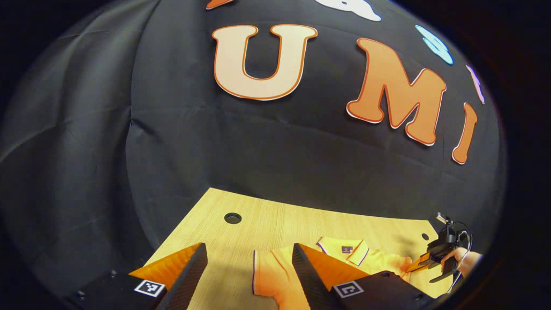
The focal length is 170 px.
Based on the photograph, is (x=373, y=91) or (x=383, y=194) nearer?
(x=373, y=91)

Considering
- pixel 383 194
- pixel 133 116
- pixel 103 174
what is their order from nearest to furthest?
1. pixel 103 174
2. pixel 133 116
3. pixel 383 194

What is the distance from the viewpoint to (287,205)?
0.610 m

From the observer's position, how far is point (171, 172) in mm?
528

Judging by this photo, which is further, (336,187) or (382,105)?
(336,187)

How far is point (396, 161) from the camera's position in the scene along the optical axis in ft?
1.558

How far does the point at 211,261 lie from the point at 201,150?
0.399 meters

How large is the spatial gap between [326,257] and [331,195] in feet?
1.640

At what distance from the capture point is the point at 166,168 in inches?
20.43

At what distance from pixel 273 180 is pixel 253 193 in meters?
0.099

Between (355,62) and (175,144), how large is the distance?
0.632 metres

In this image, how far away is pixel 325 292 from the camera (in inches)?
2.53

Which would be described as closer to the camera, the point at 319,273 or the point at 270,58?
the point at 319,273

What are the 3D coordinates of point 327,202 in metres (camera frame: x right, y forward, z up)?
(0.199, 0.597, -0.193)

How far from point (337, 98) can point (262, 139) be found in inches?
10.45

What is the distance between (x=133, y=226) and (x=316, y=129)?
2.709ft

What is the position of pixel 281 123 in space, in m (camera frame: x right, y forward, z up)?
(0.020, 0.496, 0.105)

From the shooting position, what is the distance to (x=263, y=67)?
1.407 feet

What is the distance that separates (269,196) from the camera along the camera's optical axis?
0.606m

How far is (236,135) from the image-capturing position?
525 millimetres

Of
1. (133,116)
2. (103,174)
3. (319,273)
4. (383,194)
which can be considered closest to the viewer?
(319,273)

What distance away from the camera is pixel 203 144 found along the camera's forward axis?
1.753 ft

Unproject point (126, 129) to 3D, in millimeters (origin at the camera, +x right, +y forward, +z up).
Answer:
(-508, 422, 122)
